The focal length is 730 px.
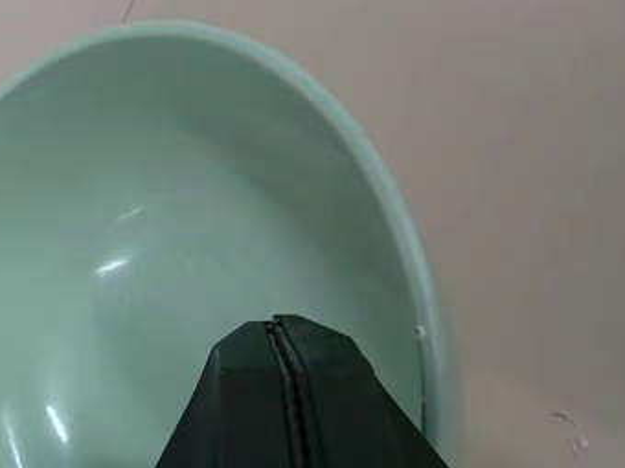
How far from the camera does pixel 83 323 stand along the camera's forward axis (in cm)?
16.9

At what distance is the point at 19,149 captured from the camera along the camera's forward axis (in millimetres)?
151

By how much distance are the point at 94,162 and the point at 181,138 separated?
2.1 centimetres

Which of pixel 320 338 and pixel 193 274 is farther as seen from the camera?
pixel 193 274

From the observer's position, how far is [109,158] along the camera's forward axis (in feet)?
0.504

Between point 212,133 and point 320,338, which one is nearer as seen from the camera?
point 320,338

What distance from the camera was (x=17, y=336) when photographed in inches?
6.62

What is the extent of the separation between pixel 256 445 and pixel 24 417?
12.6 centimetres

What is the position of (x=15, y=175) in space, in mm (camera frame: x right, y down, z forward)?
(-65, -13, 153)

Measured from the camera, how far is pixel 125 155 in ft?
0.502

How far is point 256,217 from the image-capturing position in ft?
0.497

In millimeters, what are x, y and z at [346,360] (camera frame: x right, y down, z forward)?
(4, 14, 78)

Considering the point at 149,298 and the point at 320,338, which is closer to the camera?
the point at 320,338

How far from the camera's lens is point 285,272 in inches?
5.80

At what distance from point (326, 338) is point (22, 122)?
95 mm

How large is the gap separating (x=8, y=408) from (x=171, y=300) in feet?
0.174

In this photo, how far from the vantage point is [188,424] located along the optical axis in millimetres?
71

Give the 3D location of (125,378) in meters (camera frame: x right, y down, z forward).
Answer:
(-0.044, 0.034, 0.166)

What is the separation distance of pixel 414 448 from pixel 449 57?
12.1cm

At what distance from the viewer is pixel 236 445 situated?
2.55 inches
